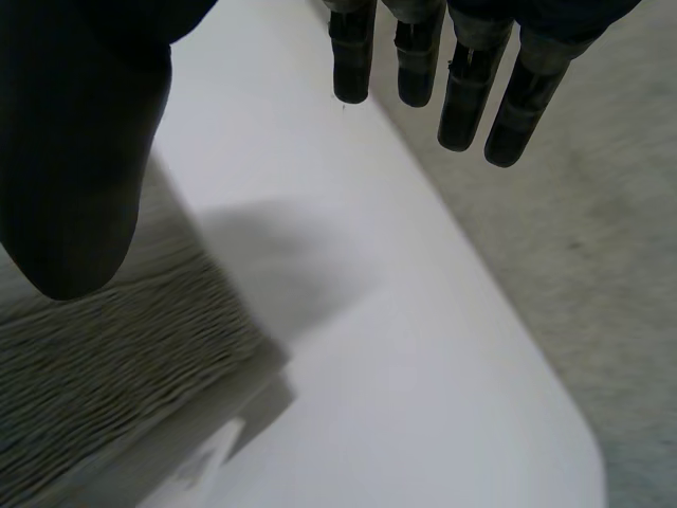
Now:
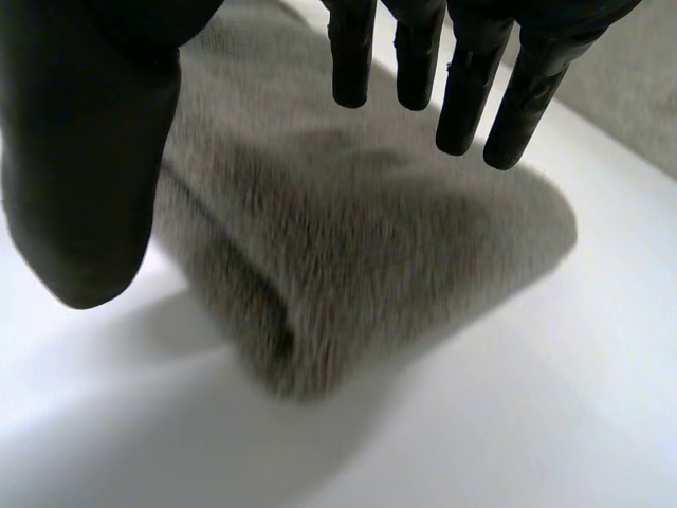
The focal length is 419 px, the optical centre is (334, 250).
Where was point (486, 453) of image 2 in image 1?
out of view
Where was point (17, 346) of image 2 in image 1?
out of view
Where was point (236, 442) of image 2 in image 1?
out of view
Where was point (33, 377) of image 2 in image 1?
out of view
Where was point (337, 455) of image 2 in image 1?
out of view
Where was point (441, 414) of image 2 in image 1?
out of view
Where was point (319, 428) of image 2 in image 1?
out of view
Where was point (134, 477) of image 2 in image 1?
out of view
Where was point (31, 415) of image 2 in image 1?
out of view
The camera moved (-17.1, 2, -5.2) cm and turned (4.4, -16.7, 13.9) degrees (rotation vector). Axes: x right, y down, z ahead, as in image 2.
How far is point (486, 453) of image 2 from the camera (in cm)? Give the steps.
Match in image 1: out of view, so can't triangulate
Depth ≈ 24.7 cm
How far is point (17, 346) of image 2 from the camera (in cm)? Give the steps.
Match in image 1: out of view, so can't triangulate
Depth ≈ 21.7 cm
